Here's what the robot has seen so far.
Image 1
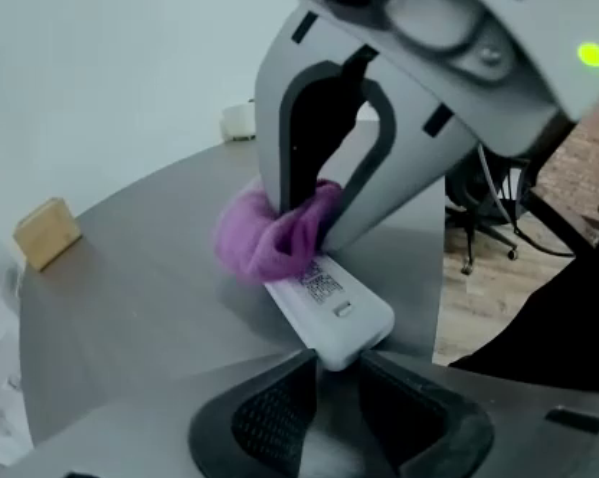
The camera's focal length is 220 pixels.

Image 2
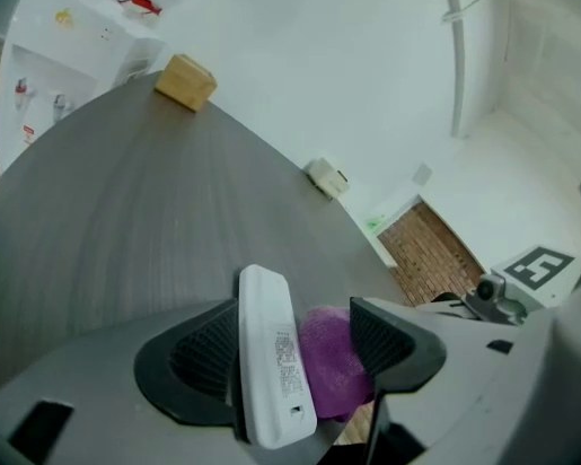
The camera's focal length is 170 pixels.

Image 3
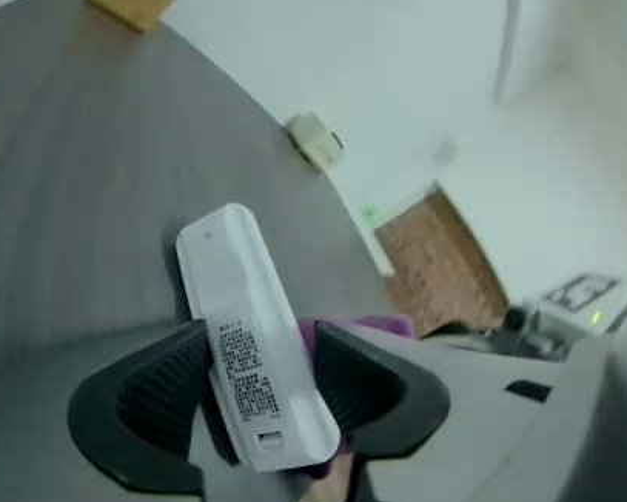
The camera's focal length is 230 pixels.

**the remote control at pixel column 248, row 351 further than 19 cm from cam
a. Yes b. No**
b. No

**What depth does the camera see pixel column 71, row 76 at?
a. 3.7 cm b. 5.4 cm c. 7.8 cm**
c. 7.8 cm

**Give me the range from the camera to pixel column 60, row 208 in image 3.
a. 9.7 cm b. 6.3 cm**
b. 6.3 cm

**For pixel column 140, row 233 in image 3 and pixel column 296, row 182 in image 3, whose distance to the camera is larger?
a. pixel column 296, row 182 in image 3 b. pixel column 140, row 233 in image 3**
a. pixel column 296, row 182 in image 3

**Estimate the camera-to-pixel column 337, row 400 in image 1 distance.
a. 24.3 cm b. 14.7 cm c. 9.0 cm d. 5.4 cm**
c. 9.0 cm

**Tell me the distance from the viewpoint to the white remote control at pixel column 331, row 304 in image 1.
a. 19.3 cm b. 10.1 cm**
b. 10.1 cm

